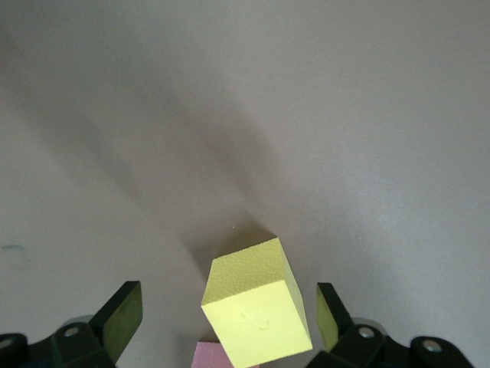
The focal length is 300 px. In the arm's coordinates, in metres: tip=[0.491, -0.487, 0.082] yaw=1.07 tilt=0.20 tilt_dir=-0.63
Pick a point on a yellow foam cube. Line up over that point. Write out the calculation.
Yellow foam cube: pixel (253, 302)
Spot straight below the gripper: (237, 233)
Gap right in the picture ≈ 0.013 m
Gap up in the picture ≈ -0.024 m
Picture right, in the arm's axes = (cos(yaw), sin(yaw)) = (cos(1.07), sin(1.07)) = (0.480, 0.877)
Picture up, in the arm's axes = (-sin(yaw), cos(yaw)) = (-0.877, 0.480)
Move = gap right * picture right + gap up * picture up = 0.013 * (0.480, 0.877) + (-0.024) * (-0.877, 0.480) = (0.027, 0.000) m
Goal = tip + move = (0.491, -0.487) + (0.027, 0.000) = (0.518, -0.487) m
Distance to move = sqrt(0.027^2 + 0.000^2) = 0.027 m
Lined up before the move (within 0.02 m)? 0.027 >= 0.02, so no
